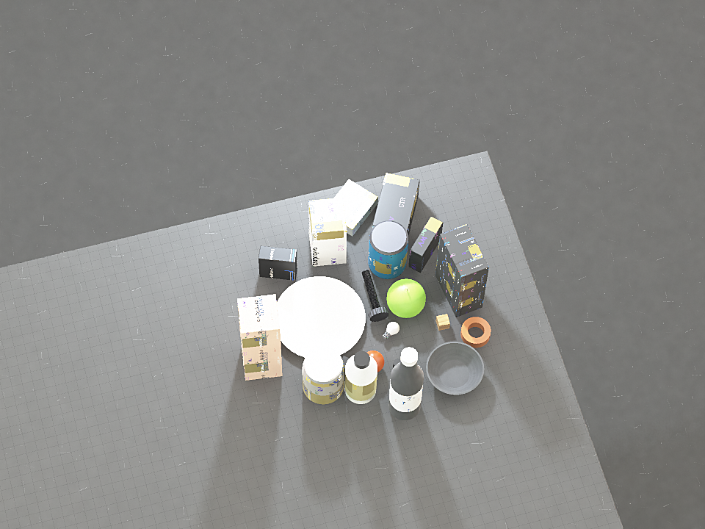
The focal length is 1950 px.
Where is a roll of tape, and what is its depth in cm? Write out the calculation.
Position in the image: (478, 324)
Edges: (475, 317), (475, 347)
Span in the image = 347 - 317 = 30 px
Actual span: about 6.0 cm
Distance = focal length * actual span / span in the image = 1950 * 6.0 / 30 = 390.0 cm
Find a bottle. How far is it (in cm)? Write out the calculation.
Position in the image: (406, 386)
Edges: (390, 382), (422, 385)
Span in the image = sqrt((422 - 390)^2 + (385 - 382)^2) = 32 px
Actual span: about 5.8 cm
Distance = focal length * actual span / span in the image = 1950 * 5.8 / 32 = 353.4 cm
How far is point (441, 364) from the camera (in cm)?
369.6
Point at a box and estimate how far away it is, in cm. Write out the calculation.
Position in the image: (327, 231)
Edges: (309, 233), (346, 230)
Span in the image = sqrt((346 - 309)^2 + (233 - 230)^2) = 37 px
Actual span: about 6.9 cm
Distance = focal length * actual span / span in the image = 1950 * 6.9 / 37 = 363.6 cm
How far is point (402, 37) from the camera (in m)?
5.014
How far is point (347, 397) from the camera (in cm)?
366.5
